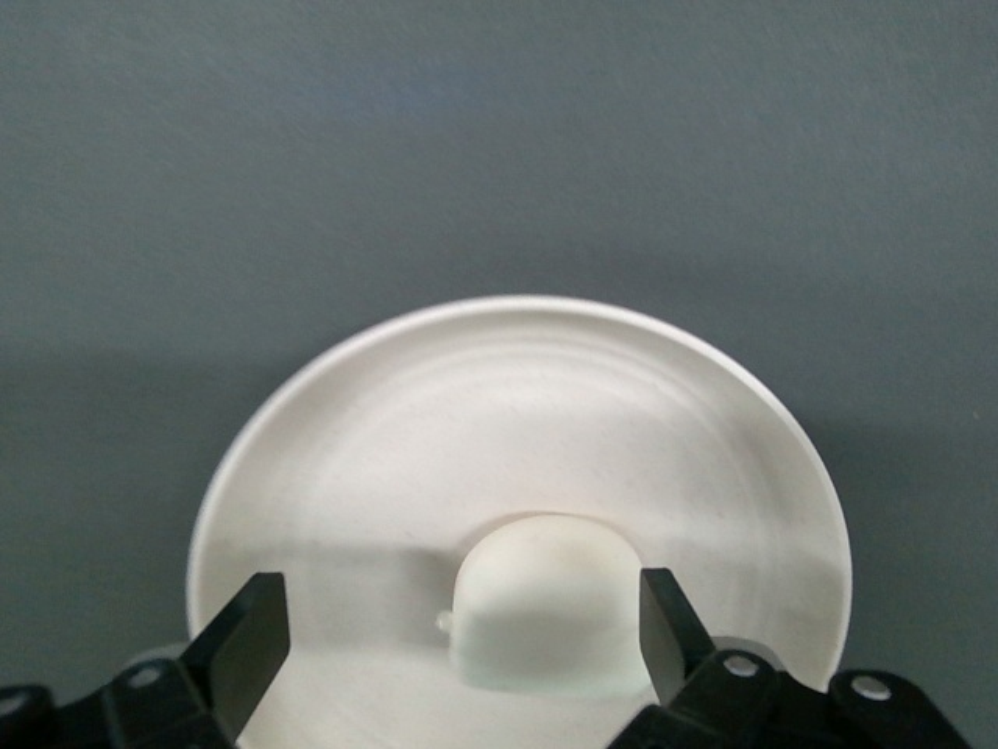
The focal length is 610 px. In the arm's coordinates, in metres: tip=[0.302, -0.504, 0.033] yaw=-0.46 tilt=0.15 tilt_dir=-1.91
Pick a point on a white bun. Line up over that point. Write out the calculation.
White bun: at (546, 612)
Going straight down, the gripper lands at: (468, 566)
Error right in the picture: about 0.023 m
Error up in the picture: about -0.011 m
Picture right, in the arm's axes = (cos(yaw), sin(yaw)) = (cos(-0.46), sin(-0.46)) = (0.896, -0.444)
Picture up, in the arm's axes = (-sin(yaw), cos(yaw)) = (0.444, 0.896)
Move = error right * picture right + error up * picture up = 0.023 * (0.896, -0.444) + (-0.011) * (0.444, 0.896) = (0.016, -0.020) m
New position = tip + move = (0.302, -0.504) + (0.016, -0.020) = (0.318, -0.524) m
Length of the move = sqrt(0.016^2 + (-0.020)^2) = 0.026 m
Lined up before moving (within 0.02 m)? 0.026 >= 0.02, so no
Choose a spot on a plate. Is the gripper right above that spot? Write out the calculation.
Plate: at (468, 406)
Going straight down, the gripper lands at: (468, 566)
Error right in the picture: about 0.001 m
Error up in the picture: about 0.047 m
Picture right, in the arm's axes = (cos(yaw), sin(yaw)) = (cos(-0.46), sin(-0.46)) = (0.896, -0.444)
Picture up, in the arm's axes = (-sin(yaw), cos(yaw)) = (0.444, 0.896)
Move = error right * picture right + error up * picture up = 0.001 * (0.896, -0.444) + 0.047 * (0.444, 0.896) = (0.022, 0.042) m
New position = tip + move = (0.302, -0.504) + (0.022, 0.042) = (0.324, -0.462) m
Length of the move = sqrt(0.022^2 + 0.042^2) = 0.047 m
Lined up (within 0.02 m)? 0.047 >= 0.02, so no
